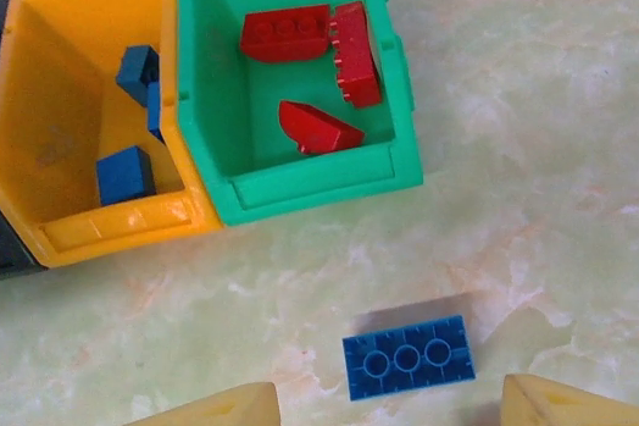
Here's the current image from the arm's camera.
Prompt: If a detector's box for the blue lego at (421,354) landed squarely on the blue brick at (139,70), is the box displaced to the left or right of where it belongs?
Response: Left

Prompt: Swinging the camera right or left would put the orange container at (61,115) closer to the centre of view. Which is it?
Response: Left

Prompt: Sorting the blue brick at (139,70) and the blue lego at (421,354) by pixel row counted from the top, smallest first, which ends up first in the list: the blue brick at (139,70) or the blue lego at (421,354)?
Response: The blue brick

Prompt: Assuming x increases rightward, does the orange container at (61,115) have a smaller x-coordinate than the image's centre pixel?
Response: Yes

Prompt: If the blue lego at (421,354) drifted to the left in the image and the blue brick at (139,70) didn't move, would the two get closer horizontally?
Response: Yes

